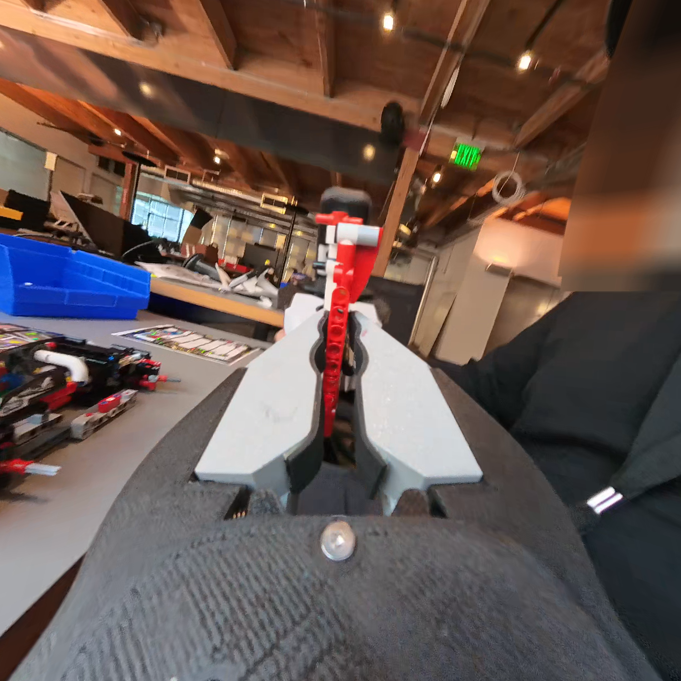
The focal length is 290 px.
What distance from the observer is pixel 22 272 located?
2.047 ft

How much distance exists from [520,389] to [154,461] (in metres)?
0.391

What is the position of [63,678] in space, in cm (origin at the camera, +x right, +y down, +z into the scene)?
(-3.6, 4.4, 3.7)

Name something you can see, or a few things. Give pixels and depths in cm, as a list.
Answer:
- half-built car (64,376): 22.4 cm

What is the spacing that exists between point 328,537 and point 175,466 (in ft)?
0.128

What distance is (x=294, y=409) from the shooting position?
0.080 meters

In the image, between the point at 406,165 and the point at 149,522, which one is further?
the point at 406,165

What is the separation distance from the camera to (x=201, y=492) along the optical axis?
2.40 inches

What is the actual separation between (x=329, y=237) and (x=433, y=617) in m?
0.187

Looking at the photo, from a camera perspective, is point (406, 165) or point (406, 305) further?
point (406, 165)

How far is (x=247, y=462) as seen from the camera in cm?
6.6

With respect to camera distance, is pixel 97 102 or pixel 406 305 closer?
pixel 406 305

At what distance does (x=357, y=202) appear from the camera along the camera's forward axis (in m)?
0.242

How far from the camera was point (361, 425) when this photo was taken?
7.5cm

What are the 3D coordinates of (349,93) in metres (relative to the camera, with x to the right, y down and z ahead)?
(0.114, -3.133, 3.667)

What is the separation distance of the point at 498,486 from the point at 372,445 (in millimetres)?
28

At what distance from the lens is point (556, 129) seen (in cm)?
341.8

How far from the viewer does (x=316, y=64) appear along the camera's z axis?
11.436ft
